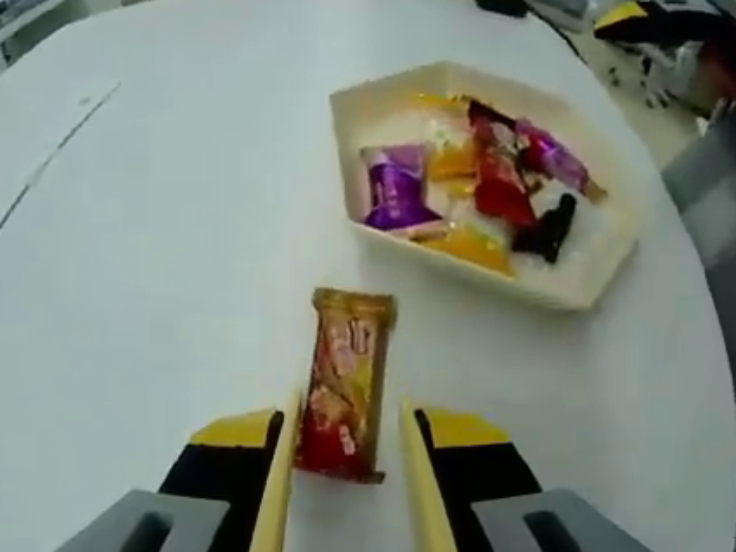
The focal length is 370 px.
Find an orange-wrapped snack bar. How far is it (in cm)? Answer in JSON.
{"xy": [345, 383], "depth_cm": 13.9}
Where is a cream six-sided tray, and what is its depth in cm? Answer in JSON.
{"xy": [577, 288], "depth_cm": 15.8}
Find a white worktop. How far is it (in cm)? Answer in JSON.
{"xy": [109, 279], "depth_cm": 18.2}
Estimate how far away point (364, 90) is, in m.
0.24
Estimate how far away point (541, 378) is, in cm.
14.9
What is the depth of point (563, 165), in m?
0.21
